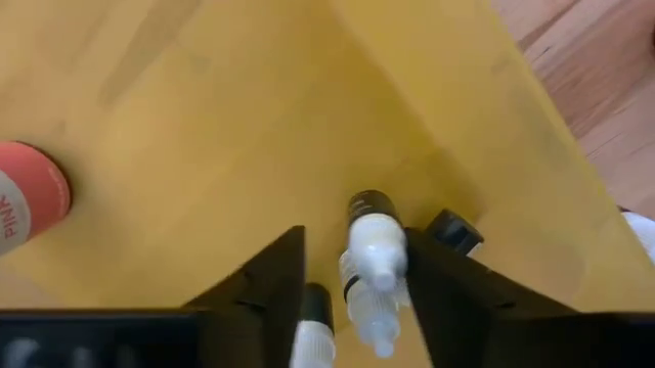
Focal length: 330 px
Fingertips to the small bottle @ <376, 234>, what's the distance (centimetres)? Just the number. 1.6
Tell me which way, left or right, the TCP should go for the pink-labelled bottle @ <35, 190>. left
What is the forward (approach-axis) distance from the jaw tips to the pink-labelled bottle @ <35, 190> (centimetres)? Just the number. 0.5
